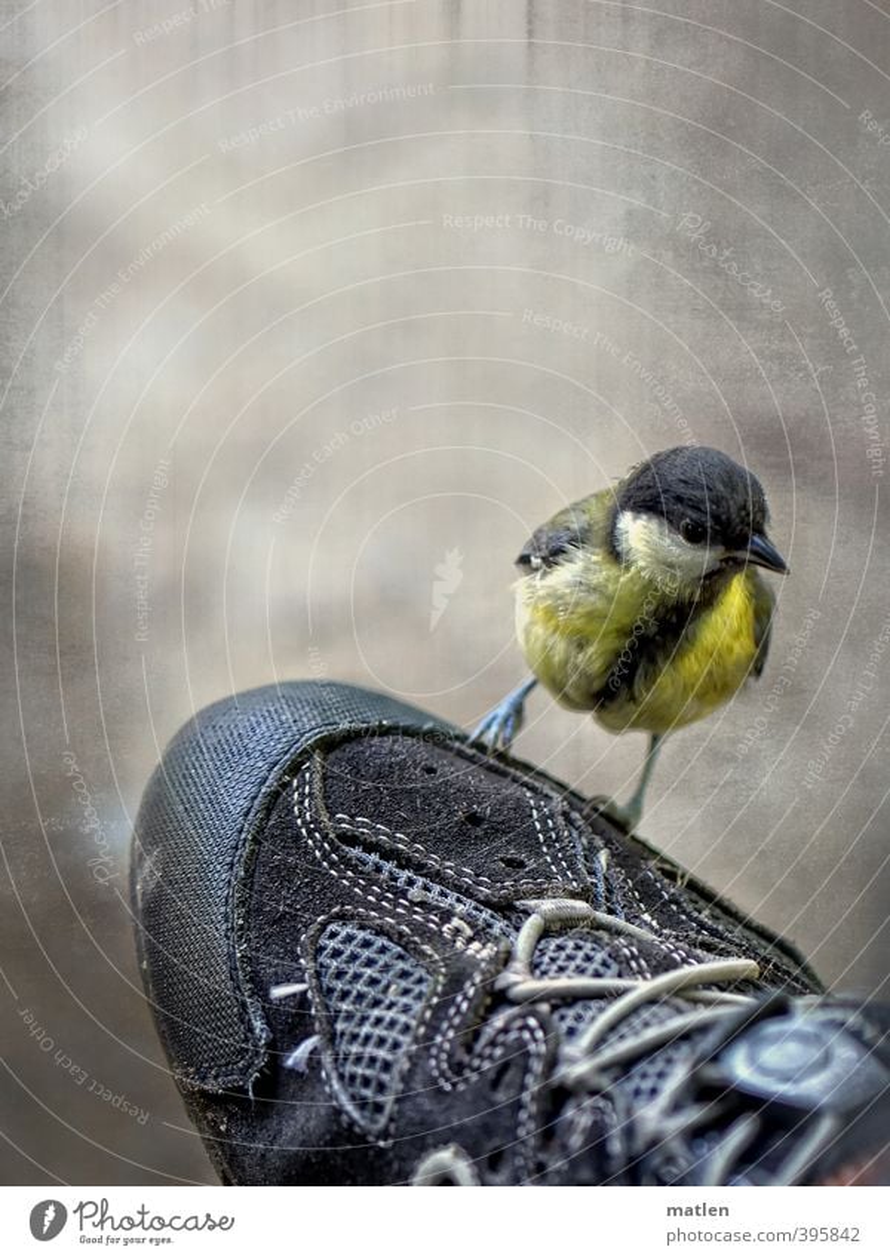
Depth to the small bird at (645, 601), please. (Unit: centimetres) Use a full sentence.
From where the picture was taken, the small bird at (645, 601) is about 39.7 centimetres away.

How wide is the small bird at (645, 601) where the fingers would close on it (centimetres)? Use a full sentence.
A gripper closing on the small bird at (645, 601) needs an opening of about 5.7 centimetres.

